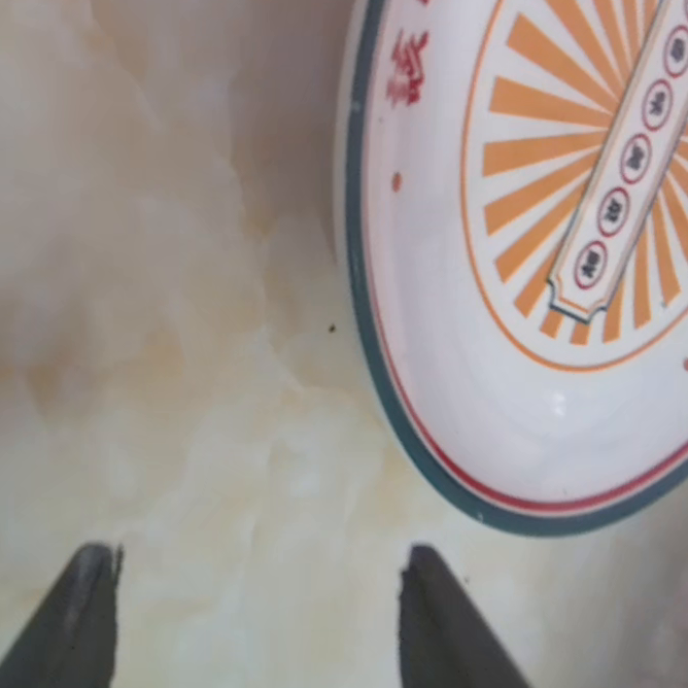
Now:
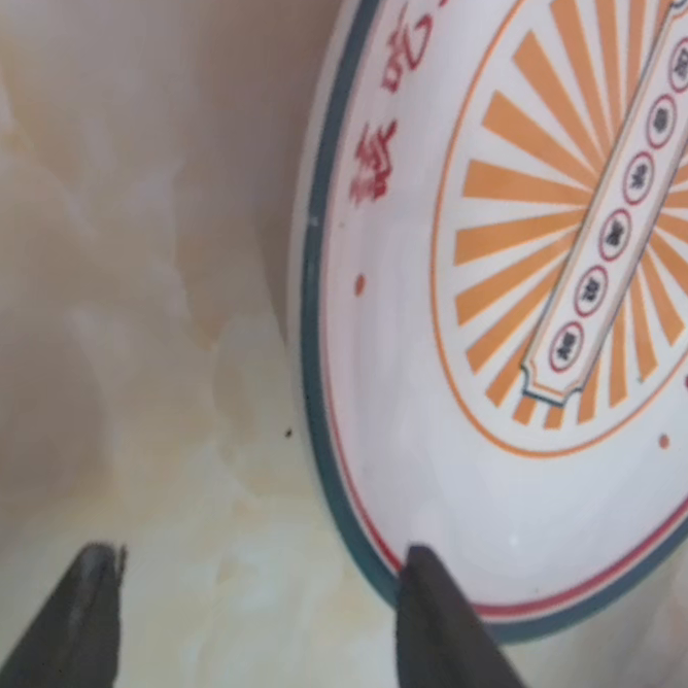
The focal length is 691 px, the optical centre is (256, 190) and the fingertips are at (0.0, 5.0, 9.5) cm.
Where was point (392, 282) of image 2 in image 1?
[425, 186]
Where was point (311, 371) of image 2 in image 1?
[356, 260]
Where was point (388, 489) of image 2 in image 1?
[429, 385]
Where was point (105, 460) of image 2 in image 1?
[171, 338]
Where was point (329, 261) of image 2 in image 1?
[369, 154]
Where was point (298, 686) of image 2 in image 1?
[343, 573]
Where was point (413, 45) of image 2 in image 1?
out of view
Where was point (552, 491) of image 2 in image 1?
[580, 404]
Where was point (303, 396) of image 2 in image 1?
[349, 286]
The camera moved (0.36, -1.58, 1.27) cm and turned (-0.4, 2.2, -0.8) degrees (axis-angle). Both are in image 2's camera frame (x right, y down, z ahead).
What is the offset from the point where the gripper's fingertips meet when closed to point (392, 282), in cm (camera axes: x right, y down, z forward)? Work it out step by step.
Match in image 1: (425, 186)
Lens distortion: small, but non-square pixels can throw off triangulation
Depth ≈ 12.1 cm
Right of the camera = (x − centre x) × depth / focal length = (392 − 256) × 12.1 / 691 = 2.4 cm
Down from the camera = (y − centre y) × depth / focal length = (282 − 190) × 12.1 / 691 = 1.6 cm
Offset = (right, down, depth) − fingertips = (2.4, 1.6, 12.1) − (0.0, 5.0, 9.5) = (2.4, -3.4, 2.6) cm
Between the fingers? no
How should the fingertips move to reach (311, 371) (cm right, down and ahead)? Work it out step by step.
Match in image 1: (356, 260)
Lens distortion: small
With the camera's turn undone = (356, 260) rotated by (0.4, -2.2, 0.8) degrees = (328, 256)
Parallax in y = 256 − 371 = -115 px
Pixels from centre = 256 − 190 = 66 px
Depth = (focal length × move down − pixels from centre × move ahead) / parallax = (691 × (-1.58) − 66 × 1.27) / (-115) = (-1091.78 − 83.82) / (-115) = -1175.6 / (-115) = 10.2 cm
Right of the camera ≈ 0.8 cm
Down from the camera ≈ 2.5 cm
Offset = (right, down, depth) − fingertips = (0.8, 2.5, 10.2) − (0.0, 5.0, 9.5) = (0.8, -2.5, 0.7) cm
Between the fingers? no
